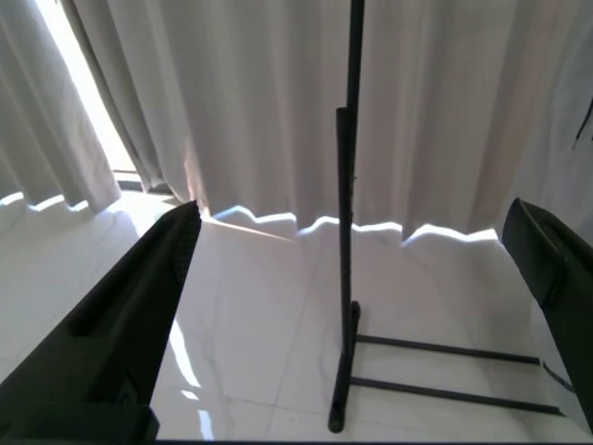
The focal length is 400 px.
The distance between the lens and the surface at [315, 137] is 4.7 feet.
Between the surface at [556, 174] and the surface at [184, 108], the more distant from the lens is the surface at [184, 108].
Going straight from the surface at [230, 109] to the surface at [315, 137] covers 1.0 feet.
